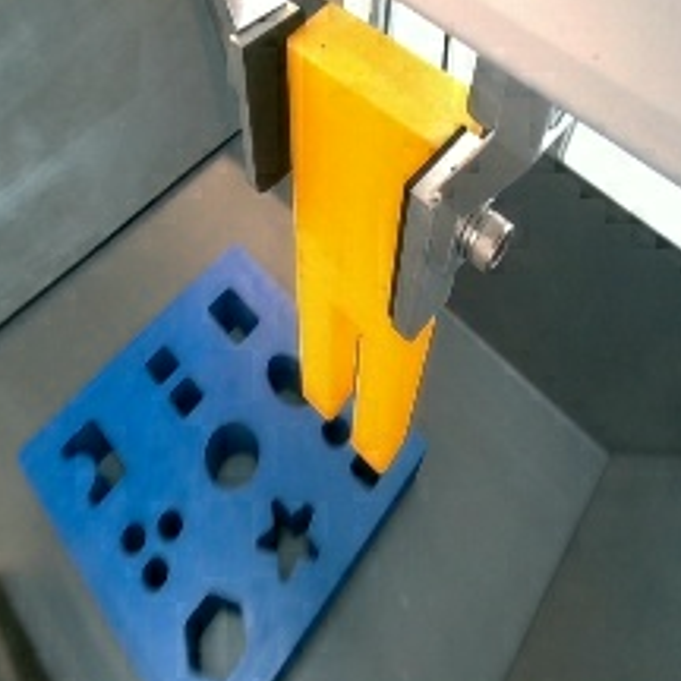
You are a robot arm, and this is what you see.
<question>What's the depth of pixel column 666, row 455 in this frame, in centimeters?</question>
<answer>Approximately 41.0 centimeters.</answer>
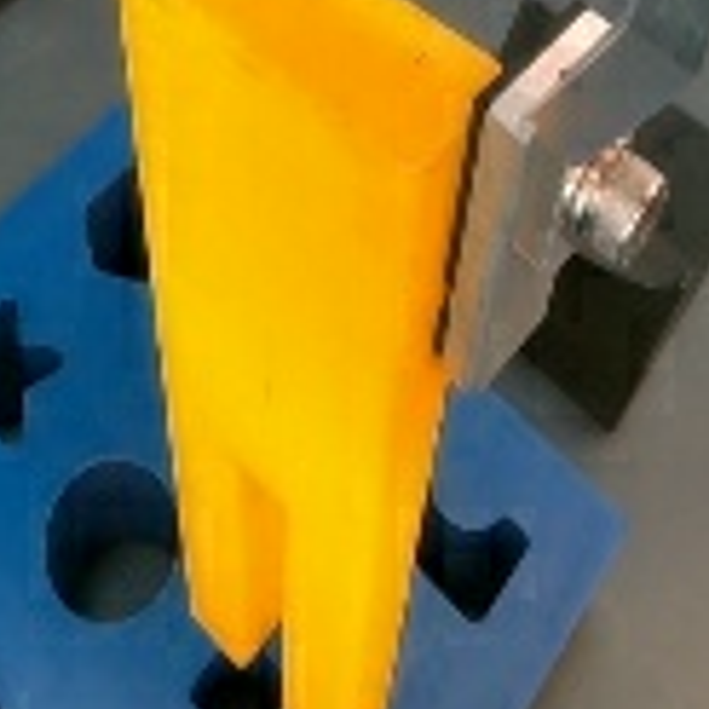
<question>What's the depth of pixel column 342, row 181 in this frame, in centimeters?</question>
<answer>Approximately 11.5 centimeters.</answer>
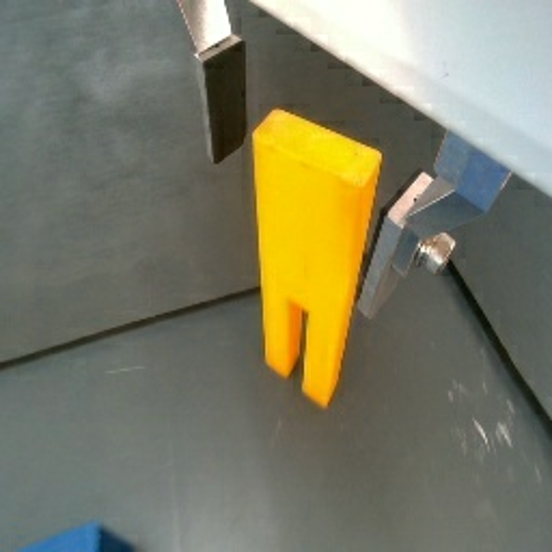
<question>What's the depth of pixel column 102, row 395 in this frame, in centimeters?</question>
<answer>Approximately 25.3 centimeters.</answer>
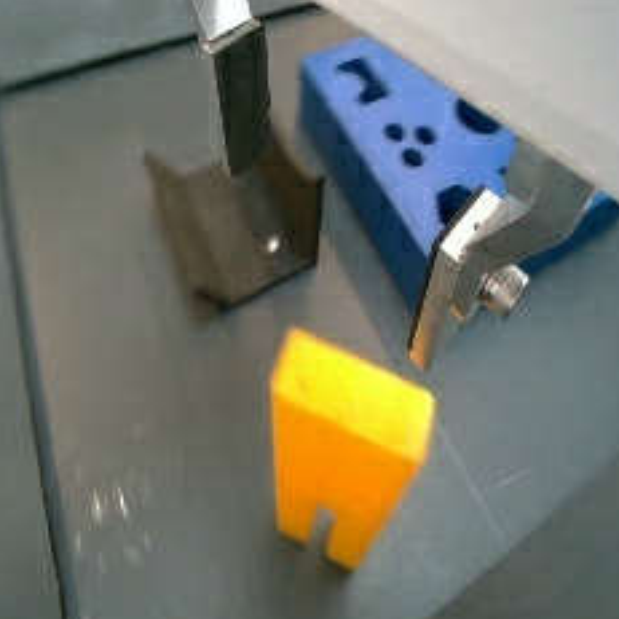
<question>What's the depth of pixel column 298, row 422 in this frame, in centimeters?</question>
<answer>Approximately 14.7 centimeters.</answer>
